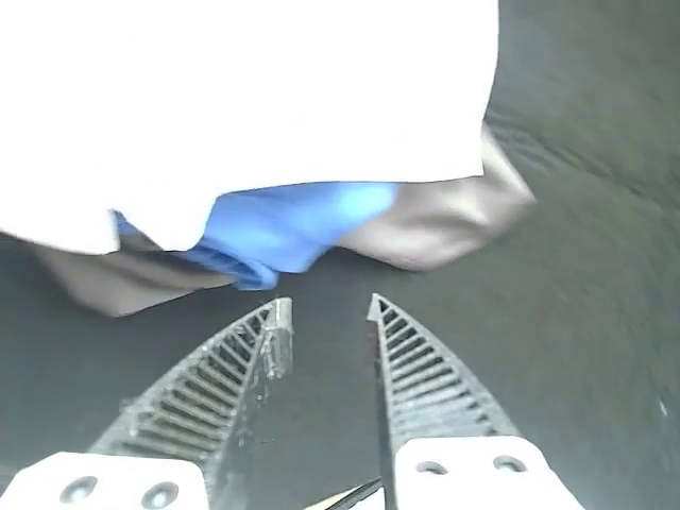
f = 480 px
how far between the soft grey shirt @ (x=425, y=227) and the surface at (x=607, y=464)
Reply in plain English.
18.5 centimetres

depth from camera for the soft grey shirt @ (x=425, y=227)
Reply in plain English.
Maybe 27.4 centimetres.

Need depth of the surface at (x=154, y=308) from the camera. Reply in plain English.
That's 29.7 centimetres.

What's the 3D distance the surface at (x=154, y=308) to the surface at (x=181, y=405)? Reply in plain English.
The distance is about 22.2 centimetres.

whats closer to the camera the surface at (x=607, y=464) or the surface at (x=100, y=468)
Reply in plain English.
The surface at (x=100, y=468) is nearer the lens.

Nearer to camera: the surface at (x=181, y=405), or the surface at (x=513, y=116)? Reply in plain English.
Should be the surface at (x=181, y=405).

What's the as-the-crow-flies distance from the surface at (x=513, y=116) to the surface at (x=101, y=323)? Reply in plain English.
Around 28.1 centimetres.

